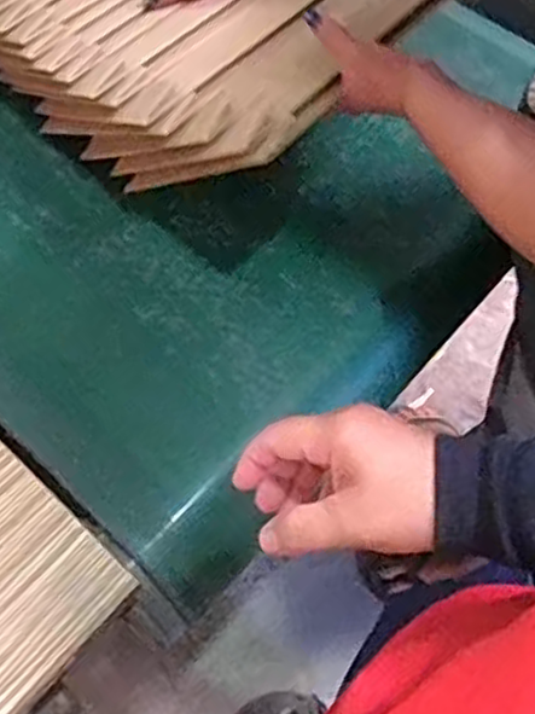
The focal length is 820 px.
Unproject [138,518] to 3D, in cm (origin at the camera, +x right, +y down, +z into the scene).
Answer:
(-10.6, 13.1, 67.5)

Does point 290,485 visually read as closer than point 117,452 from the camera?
Yes

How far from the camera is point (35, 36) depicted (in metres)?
0.771

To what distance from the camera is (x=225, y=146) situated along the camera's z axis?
638mm

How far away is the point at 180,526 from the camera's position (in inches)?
27.15

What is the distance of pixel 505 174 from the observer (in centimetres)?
55.4

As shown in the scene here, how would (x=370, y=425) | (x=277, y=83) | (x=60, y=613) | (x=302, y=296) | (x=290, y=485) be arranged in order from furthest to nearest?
(x=302, y=296) → (x=277, y=83) → (x=60, y=613) → (x=290, y=485) → (x=370, y=425)

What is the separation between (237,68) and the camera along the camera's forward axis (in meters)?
0.700

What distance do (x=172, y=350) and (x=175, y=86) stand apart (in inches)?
9.27

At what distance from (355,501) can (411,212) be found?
490 millimetres

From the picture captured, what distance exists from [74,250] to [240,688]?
0.796m

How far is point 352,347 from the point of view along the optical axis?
2.503 feet

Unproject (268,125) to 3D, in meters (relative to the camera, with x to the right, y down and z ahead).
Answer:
(0.001, -0.183, 0.636)

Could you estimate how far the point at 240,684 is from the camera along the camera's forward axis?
129.2 cm

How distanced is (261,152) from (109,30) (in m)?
0.254

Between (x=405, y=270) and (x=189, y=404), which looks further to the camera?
(x=405, y=270)

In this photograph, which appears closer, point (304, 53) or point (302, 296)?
point (304, 53)

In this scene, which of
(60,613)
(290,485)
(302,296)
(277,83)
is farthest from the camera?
(302,296)

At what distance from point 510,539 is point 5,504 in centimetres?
39.3

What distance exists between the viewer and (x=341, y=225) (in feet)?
2.694

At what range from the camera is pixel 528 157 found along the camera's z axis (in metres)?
0.545

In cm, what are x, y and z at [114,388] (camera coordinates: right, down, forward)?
(-13.4, 2.7, 71.3)

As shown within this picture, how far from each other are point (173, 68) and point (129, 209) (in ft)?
0.528
